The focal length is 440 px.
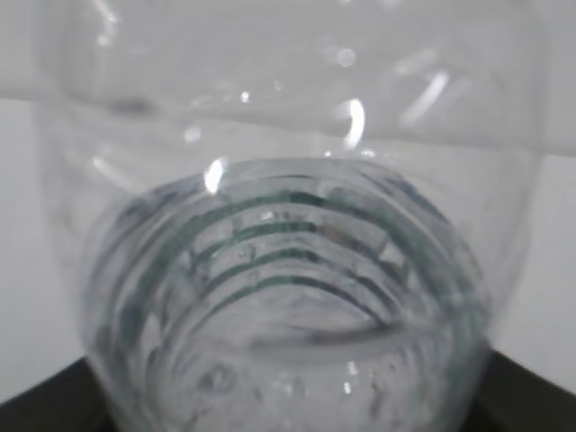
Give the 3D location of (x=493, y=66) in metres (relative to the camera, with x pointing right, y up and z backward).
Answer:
(0.166, 0.109, -0.363)

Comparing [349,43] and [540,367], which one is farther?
[349,43]

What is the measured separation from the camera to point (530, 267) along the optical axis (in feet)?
0.95

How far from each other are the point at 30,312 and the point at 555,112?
0.44m

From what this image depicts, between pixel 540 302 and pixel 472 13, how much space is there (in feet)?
0.78

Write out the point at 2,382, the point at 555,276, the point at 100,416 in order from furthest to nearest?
the point at 555,276, the point at 2,382, the point at 100,416

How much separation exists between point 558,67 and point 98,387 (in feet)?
1.39

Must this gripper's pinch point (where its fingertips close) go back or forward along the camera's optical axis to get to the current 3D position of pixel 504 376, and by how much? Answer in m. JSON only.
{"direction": "back", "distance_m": 0.049}

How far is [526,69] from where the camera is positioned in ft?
1.21

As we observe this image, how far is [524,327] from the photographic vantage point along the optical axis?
25.1 centimetres

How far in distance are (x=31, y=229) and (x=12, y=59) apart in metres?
0.23

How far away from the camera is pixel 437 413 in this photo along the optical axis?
3.09 inches

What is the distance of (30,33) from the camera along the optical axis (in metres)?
0.41

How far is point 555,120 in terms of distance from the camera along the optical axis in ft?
1.34

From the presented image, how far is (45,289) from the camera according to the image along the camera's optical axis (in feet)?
0.82

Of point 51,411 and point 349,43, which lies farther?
point 349,43

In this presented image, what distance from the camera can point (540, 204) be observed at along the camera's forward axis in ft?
1.15

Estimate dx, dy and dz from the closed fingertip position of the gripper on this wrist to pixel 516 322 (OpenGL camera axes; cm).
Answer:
(13.0, -4.5, -13.3)

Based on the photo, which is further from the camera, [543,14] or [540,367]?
[543,14]

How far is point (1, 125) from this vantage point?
0.39 meters

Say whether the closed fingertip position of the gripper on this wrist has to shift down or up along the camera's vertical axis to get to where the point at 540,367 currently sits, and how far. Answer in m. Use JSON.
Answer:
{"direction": "down", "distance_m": 0.062}

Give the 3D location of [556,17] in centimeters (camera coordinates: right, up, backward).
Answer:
(21.2, 14.5, -35.3)

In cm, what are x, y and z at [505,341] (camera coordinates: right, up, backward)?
(11.7, -7.7, -24.3)

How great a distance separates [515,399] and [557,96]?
0.40m

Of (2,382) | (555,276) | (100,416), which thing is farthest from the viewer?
(555,276)

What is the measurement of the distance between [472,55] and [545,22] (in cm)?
5.9

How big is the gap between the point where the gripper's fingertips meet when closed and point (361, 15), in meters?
0.32
